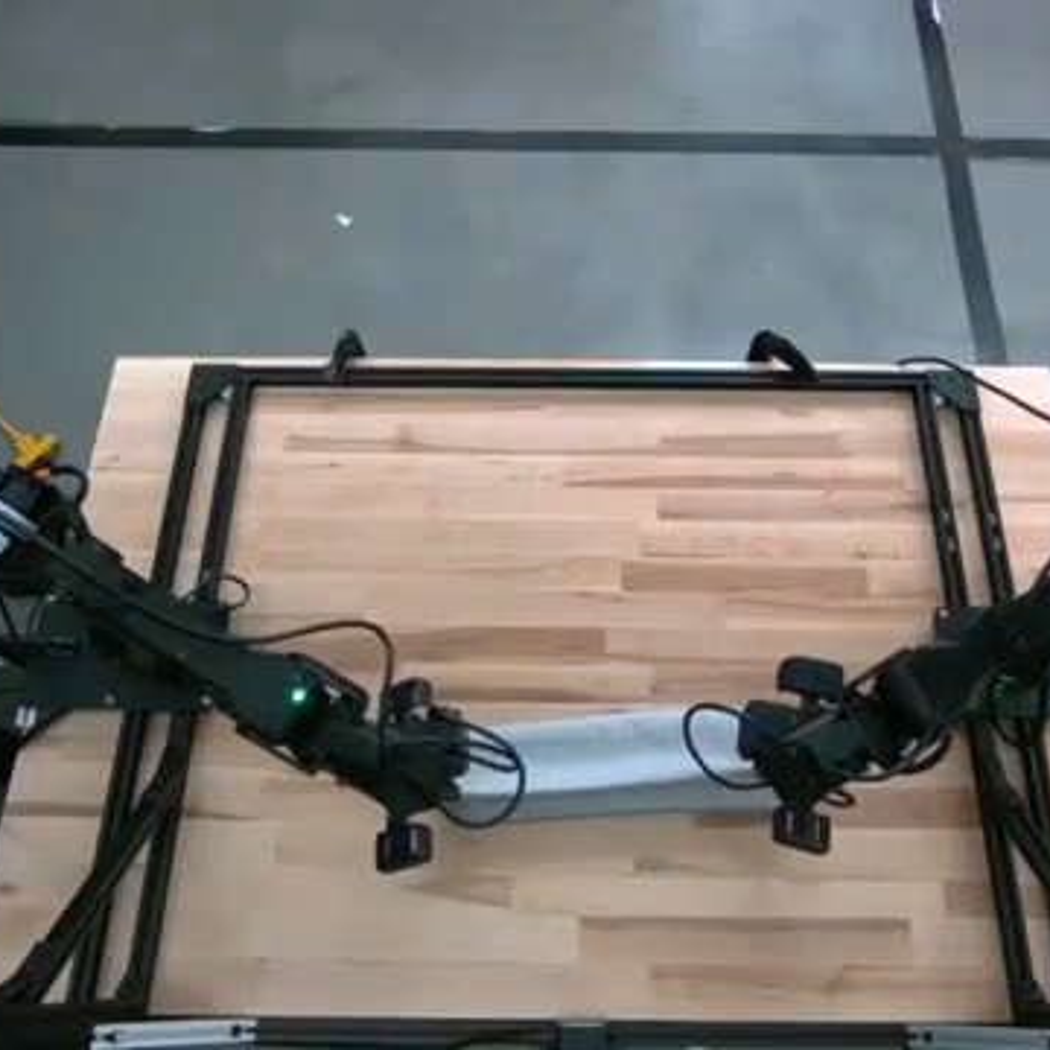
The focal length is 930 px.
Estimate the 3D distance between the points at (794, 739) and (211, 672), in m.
0.47
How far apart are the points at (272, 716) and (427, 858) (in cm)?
19.6
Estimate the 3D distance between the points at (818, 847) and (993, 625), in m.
0.27
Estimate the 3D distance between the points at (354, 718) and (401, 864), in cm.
14.6
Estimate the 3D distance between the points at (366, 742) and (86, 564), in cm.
24.4
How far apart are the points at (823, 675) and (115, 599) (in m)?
0.65
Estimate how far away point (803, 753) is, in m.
0.76
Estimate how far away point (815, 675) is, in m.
0.93
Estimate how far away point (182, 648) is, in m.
0.71
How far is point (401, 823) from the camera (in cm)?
83.1
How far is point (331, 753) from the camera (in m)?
0.76
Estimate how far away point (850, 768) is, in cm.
76.9
